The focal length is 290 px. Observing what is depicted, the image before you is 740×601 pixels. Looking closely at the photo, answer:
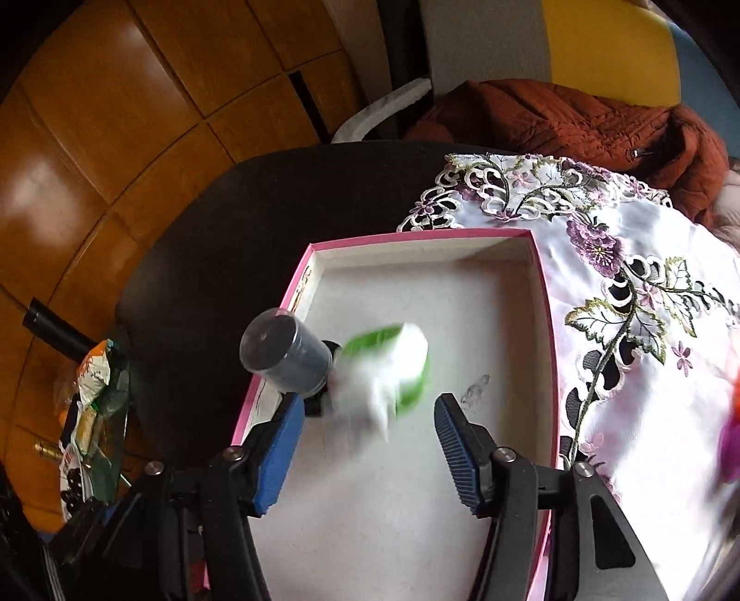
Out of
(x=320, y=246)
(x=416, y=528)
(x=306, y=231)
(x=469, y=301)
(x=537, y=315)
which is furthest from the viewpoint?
(x=306, y=231)

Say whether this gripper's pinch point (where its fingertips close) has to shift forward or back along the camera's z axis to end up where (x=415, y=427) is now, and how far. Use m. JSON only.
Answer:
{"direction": "forward", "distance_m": 0.031}

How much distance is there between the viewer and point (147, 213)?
22.66 inches

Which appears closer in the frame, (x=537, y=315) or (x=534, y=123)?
(x=537, y=315)

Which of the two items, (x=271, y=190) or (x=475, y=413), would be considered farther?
(x=271, y=190)

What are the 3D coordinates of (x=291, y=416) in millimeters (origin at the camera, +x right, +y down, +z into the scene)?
(-29, 35, 100)

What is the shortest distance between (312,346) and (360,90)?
4.437 feet

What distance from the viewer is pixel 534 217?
208 mm

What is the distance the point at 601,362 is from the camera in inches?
5.59

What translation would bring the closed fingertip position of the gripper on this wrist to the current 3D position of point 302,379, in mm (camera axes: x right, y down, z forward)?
(-39, -4, 30)

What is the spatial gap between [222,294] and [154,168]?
0.63 m

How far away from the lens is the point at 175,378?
266 mm

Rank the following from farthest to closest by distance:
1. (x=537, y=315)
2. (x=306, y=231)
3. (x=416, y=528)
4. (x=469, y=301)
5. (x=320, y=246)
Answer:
(x=306, y=231)
(x=320, y=246)
(x=469, y=301)
(x=537, y=315)
(x=416, y=528)

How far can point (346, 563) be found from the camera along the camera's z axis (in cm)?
12.5

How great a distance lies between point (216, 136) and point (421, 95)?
0.63 m

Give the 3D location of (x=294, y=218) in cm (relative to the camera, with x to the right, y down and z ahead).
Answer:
(-9.3, -13.3, 33.5)

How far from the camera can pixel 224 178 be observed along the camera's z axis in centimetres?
58.0

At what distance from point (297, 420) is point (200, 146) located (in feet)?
2.99

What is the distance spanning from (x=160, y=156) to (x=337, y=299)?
30.76 inches

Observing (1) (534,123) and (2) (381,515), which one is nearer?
(2) (381,515)

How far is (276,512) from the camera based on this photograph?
155 mm

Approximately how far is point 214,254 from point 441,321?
0.35 meters

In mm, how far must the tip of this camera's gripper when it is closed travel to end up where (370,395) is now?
16

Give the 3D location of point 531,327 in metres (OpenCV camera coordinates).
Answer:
(0.107, 0.002, 0.164)

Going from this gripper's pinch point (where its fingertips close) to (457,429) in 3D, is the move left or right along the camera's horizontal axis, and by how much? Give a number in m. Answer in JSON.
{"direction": "right", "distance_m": 0.029}

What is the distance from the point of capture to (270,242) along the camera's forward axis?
0.32 metres

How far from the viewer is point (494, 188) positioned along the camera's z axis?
0.24 m
